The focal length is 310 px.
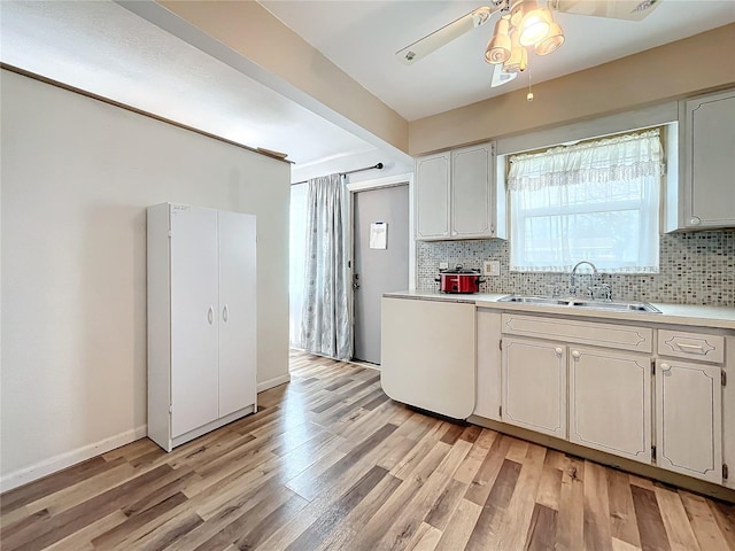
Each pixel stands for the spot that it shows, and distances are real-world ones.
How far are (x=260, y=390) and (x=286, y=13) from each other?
292cm

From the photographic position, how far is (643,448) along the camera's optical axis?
1.75 m

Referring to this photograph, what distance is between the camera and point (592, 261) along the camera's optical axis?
244 cm

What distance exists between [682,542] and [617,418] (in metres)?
0.56

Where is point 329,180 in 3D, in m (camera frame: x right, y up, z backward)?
(-0.49, 1.21, -4.01)

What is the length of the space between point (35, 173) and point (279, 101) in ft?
5.46

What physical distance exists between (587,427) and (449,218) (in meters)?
1.81

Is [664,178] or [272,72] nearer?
[272,72]

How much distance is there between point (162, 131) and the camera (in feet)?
7.59

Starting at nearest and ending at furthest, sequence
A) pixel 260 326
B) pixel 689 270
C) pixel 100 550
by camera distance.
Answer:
pixel 100 550 → pixel 689 270 → pixel 260 326

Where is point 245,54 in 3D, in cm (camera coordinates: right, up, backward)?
(-64, 115, -163)

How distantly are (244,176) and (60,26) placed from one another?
1345mm

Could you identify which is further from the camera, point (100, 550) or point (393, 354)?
point (393, 354)

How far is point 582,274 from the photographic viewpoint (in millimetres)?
2453

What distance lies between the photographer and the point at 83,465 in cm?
190

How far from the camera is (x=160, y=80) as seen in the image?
7.54 ft

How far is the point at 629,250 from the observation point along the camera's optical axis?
230cm

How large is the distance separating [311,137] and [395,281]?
1.84 m

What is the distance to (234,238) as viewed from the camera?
2.44 m

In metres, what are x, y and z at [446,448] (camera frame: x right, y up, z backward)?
(0.53, -1.16, -2.11)

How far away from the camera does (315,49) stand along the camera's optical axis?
2.02m

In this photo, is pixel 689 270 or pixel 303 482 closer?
pixel 303 482

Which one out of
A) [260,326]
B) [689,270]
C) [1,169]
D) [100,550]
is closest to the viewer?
[100,550]
